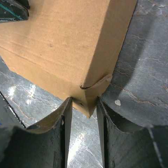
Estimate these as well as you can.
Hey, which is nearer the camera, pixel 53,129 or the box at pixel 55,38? Pixel 53,129
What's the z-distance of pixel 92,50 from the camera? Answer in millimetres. 108 millimetres
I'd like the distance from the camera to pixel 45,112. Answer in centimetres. 22 centimetres
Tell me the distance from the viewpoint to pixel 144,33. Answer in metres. 0.13 metres
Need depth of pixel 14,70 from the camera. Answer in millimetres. 224 millimetres
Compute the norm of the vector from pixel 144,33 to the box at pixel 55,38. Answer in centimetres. 9 centimetres
